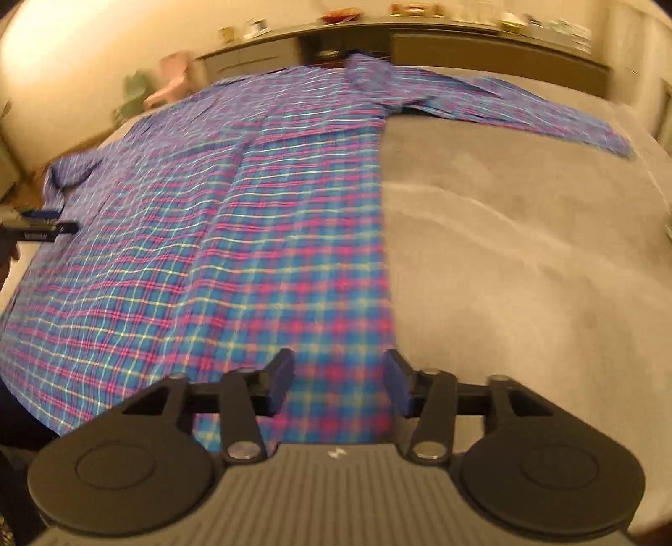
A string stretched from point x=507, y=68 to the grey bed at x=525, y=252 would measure 59.8 in.
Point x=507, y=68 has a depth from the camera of 42.1 in.
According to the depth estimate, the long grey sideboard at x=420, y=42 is 43.4 in from the camera.
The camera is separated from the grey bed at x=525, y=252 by 7.5 in.
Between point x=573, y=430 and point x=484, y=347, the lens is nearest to point x=573, y=430.
